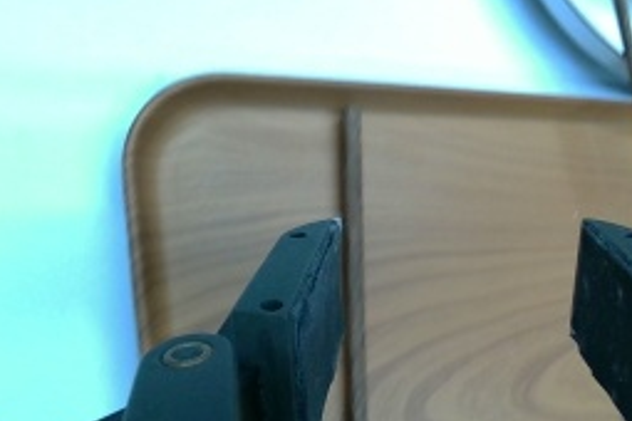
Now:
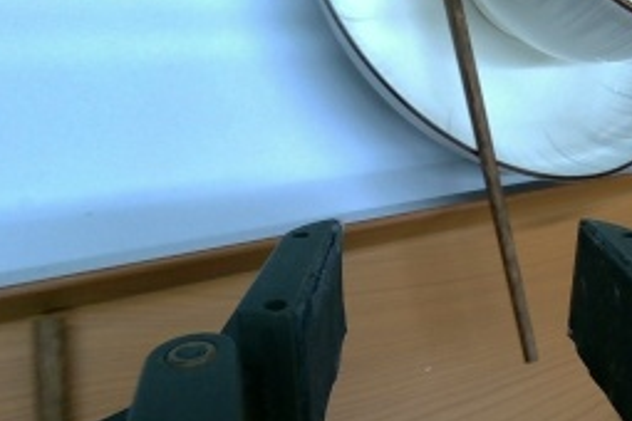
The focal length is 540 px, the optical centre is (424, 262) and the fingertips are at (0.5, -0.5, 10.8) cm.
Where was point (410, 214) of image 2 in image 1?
[565, 98]
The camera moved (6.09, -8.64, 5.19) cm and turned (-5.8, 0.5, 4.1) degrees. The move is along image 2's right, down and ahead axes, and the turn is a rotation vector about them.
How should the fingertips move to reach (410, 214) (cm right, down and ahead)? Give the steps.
In image 1: (565, 98)
Lens distortion: small
Without the rotation = (565, 98) rotated by (5.8, -0.5, -4.1) degrees = (551, 27)
Disparity in y = 27 − 214 = -187 px
Pixels from centre = 27 − 262 = -235 px
Depth = (focal length × move down − pixels from centre × move ahead) ÷ disparity = (540 × (-8.64) − (-235) × 5.19) ÷ (-187) = (-4665.6 − (-1219.65)) ÷ (-187) = -3445.95 ÷ (-187) = 18.4 cm
Right of the camera = (x − centre x) × depth ÷ focal length = (410 − 424) × 18.4 ÷ 540 = -0.5 cm
Down from the camera = (y − centre y) × depth ÷ focal length = (214 − 262) × 18.4 ÷ 540 = -1.6 cm
From the fingertips = (right, down, depth) − fingertips = (-0.5, -1.6, 18.4) − (0.5, -0.5, 10.8) = (-1.0, -1.1, 7.6) cm
Is that point where the fingertips would close? no
